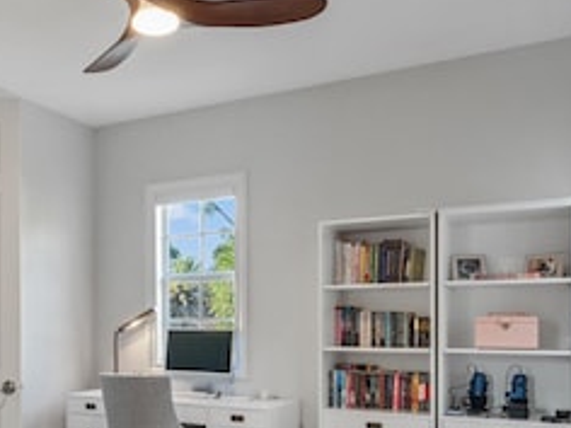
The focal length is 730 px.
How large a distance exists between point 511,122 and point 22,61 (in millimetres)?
2618

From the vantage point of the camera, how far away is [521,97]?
4.23 m

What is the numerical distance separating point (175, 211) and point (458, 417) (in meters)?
2.29

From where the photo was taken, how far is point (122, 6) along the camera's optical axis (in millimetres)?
3367

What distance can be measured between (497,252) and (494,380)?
0.68 m

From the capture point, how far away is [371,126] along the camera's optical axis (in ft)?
14.9

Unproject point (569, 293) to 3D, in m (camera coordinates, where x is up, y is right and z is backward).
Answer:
(-0.43, 1.38, -3.98)

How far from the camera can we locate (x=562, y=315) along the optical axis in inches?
157

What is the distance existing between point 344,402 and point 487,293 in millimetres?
944

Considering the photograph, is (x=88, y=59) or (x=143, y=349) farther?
(x=143, y=349)

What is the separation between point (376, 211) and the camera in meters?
4.45

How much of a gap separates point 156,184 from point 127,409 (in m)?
1.72

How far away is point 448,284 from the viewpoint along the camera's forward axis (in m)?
3.88

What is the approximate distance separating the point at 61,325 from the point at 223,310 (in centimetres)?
110

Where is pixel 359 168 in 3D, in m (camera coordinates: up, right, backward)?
(0.24, 0.39, -4.52)

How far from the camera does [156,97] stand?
4698 millimetres

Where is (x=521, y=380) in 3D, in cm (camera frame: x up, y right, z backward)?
(-85, 114, -384)

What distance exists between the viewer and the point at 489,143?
4261 millimetres

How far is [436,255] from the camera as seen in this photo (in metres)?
3.91
